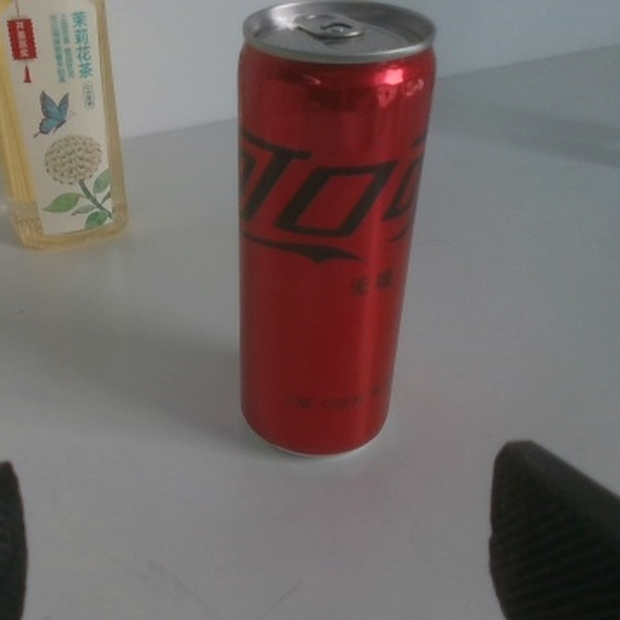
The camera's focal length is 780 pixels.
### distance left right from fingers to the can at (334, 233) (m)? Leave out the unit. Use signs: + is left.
-0.025

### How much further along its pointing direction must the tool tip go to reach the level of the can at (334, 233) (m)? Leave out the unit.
0.120

